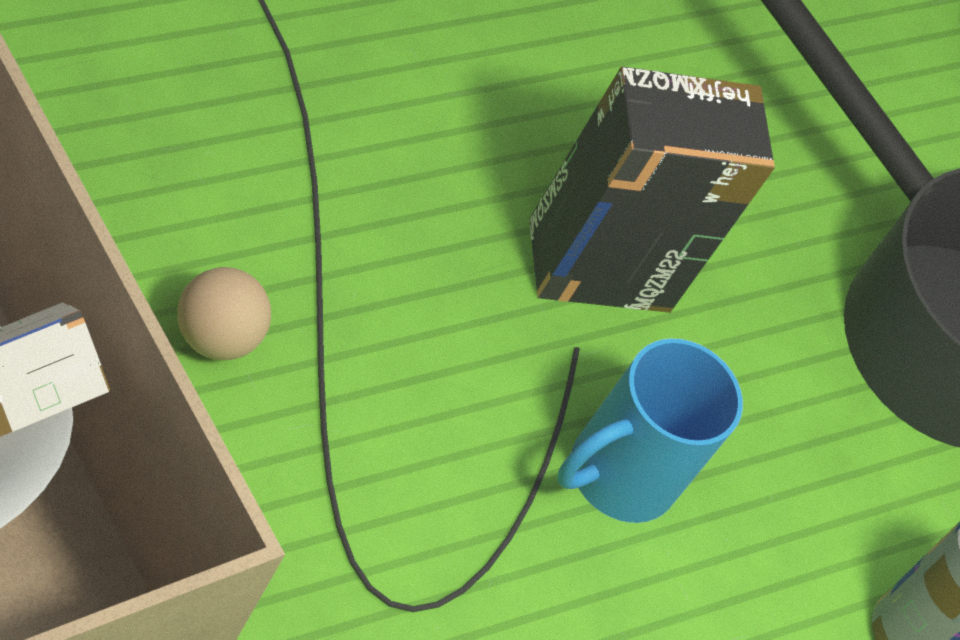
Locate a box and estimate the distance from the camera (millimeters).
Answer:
[650,190], 1556 millimeters

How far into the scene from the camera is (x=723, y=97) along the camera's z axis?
1562mm

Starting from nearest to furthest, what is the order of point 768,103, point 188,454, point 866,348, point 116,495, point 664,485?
point 188,454 → point 116,495 → point 664,485 → point 866,348 → point 768,103

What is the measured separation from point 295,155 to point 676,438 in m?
0.33

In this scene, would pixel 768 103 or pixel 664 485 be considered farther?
pixel 768 103

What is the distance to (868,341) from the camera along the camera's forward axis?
169.3 centimetres

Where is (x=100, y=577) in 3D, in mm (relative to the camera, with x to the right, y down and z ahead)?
(-217, 147, 1446)

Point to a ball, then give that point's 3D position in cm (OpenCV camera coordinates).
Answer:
(224,313), at (-15.2, -0.4, 150.8)

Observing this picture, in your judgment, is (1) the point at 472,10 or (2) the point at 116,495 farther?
(1) the point at 472,10

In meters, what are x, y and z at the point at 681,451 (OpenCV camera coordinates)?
(0.120, 0.079, 1.511)

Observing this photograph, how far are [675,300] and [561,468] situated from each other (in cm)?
19.4

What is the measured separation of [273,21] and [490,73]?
15.5cm

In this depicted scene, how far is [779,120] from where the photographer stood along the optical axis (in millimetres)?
1807

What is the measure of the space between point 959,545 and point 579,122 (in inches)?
16.67

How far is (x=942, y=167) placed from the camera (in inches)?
72.20

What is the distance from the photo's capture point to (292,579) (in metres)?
1.49

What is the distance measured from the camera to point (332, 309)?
159.8cm

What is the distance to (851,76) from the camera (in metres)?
1.70

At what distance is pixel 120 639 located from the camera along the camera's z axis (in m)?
1.28
